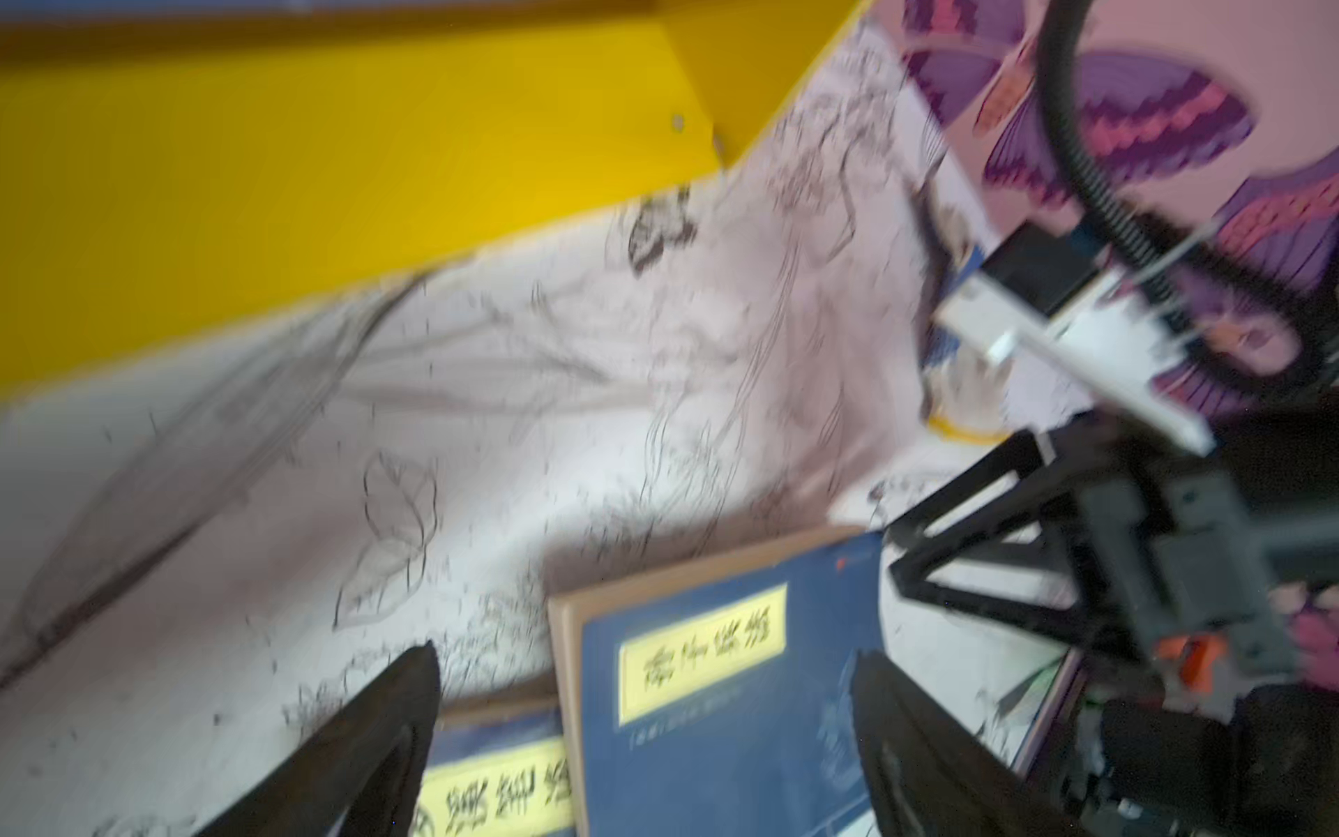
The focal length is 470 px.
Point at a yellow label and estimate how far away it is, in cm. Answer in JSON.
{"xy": [681, 658], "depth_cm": 19.9}
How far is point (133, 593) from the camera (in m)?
0.165
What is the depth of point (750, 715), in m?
0.216
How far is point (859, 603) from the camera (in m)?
0.259
